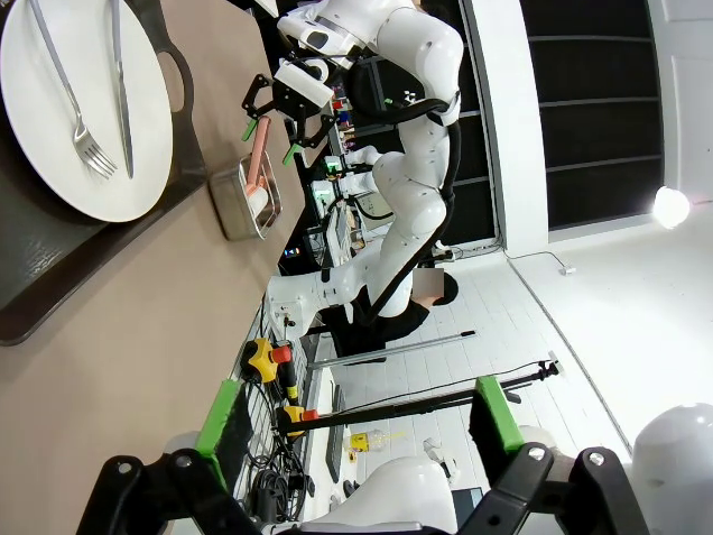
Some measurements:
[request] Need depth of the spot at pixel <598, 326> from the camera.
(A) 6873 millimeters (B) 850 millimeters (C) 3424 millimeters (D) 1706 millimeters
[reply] C
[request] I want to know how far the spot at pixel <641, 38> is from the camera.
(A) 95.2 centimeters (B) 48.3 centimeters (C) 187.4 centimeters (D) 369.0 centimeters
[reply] D
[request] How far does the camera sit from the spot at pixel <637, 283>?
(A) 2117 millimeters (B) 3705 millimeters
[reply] B
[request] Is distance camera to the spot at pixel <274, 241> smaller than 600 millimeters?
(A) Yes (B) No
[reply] B
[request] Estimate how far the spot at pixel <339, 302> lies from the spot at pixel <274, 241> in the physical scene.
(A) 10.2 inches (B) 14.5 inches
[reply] B
